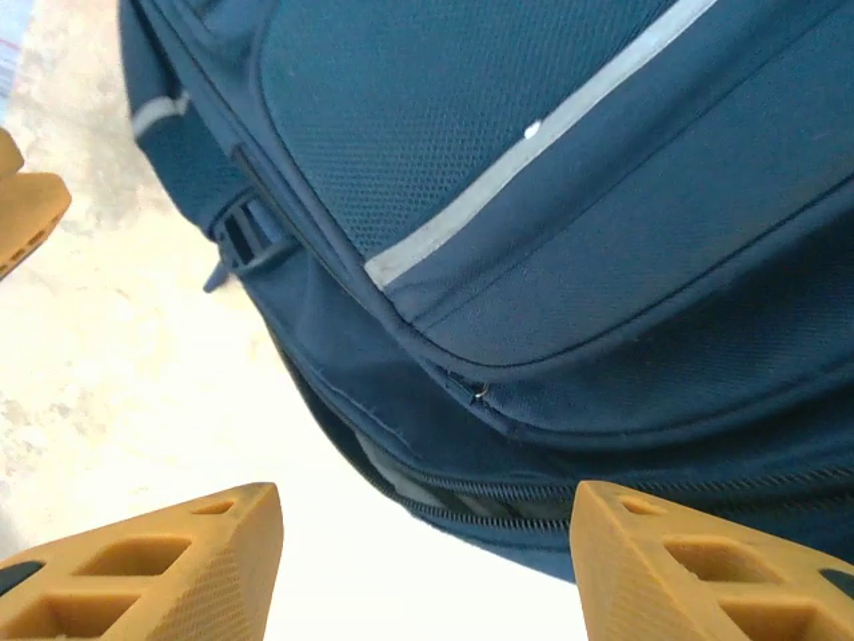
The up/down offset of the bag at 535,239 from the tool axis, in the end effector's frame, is 3.2 cm up.
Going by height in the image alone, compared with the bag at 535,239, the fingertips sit lower.
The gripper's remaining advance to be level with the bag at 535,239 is 5.3 cm.
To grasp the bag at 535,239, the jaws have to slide right.
